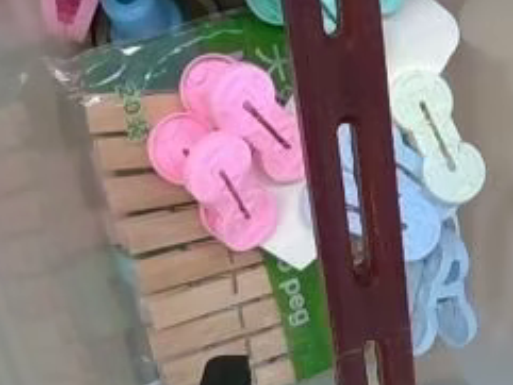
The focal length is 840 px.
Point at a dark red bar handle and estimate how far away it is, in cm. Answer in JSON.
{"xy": [339, 69], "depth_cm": 16.8}
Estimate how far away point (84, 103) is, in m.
0.30
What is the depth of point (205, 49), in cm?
30.1
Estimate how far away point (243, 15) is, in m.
0.30
